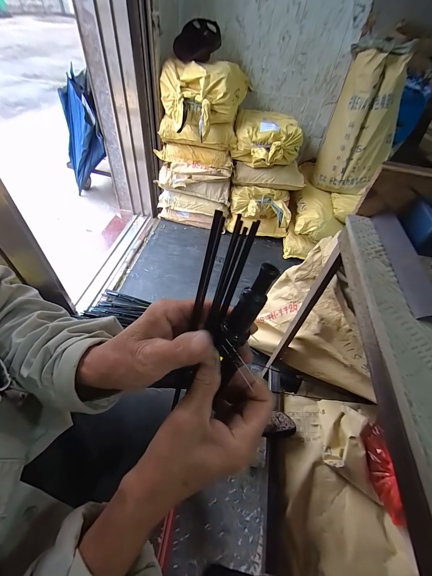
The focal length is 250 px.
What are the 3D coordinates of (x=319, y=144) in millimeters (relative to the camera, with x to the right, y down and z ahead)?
(735, -1021, 1758)

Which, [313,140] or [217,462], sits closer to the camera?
[217,462]

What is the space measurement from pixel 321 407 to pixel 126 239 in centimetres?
146.4

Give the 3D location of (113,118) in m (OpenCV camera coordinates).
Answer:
(-0.587, -0.974, 1.414)

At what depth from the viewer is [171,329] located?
0.19 metres

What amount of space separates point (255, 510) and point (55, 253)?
2041 millimetres

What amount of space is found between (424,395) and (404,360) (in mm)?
39

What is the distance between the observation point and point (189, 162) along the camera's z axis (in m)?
1.48

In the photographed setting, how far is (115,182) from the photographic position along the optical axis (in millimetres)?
1720

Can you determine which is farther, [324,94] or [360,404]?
[324,94]

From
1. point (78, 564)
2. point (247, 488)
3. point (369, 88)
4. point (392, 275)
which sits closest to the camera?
point (78, 564)

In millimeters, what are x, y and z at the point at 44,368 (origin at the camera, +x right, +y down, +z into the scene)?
(-142, 67, 205)

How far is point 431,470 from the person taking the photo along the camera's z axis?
0.22 m

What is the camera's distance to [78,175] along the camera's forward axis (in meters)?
1.93

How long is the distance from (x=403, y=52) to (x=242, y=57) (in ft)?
2.90

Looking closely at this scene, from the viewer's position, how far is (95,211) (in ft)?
6.58

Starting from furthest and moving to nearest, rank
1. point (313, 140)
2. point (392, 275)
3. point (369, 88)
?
point (313, 140) > point (369, 88) > point (392, 275)

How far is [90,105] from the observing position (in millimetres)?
1479

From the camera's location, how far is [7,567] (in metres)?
0.22

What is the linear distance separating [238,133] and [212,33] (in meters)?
0.56

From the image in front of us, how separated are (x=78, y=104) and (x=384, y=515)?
2339mm

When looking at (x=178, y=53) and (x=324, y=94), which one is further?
(x=324, y=94)

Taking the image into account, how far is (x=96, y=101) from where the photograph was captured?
1.40m
